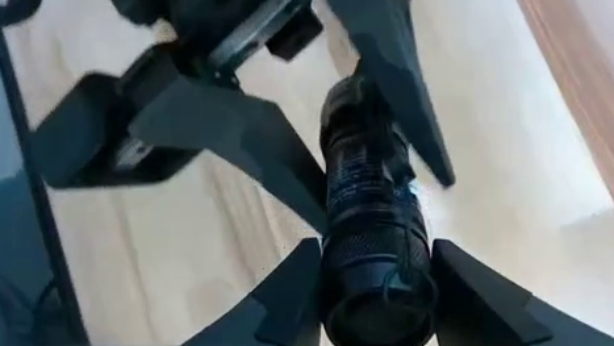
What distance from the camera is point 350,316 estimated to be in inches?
3.39

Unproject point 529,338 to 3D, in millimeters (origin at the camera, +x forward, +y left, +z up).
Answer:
(57, -32, -24)

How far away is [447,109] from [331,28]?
9.1 centimetres

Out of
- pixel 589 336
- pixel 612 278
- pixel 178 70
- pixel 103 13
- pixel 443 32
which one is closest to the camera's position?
pixel 589 336

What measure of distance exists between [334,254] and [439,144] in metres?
0.053

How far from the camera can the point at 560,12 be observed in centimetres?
21.5

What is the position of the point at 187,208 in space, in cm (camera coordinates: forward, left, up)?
(32.1, 8.7, -2.6)

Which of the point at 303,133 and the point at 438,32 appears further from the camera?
the point at 303,133

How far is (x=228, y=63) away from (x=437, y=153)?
0.079 meters

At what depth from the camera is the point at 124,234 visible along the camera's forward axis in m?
0.349

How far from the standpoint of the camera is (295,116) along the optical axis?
28.4cm

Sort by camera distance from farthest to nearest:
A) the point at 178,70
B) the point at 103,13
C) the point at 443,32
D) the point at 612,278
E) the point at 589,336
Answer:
the point at 103,13, the point at 443,32, the point at 612,278, the point at 178,70, the point at 589,336

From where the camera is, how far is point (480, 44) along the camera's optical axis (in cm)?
23.3

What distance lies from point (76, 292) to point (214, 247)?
14.9cm

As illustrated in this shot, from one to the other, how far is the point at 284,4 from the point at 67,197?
311mm

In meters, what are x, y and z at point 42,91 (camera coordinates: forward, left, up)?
(0.392, 0.227, 0.070)

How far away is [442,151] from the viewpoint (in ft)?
0.412

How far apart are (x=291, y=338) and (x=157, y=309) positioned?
0.994 feet

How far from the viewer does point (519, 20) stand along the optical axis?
0.735 feet

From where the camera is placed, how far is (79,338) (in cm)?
36.8

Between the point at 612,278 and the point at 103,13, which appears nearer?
the point at 612,278

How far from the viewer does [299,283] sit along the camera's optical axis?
0.079 m

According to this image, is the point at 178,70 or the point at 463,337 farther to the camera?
the point at 178,70
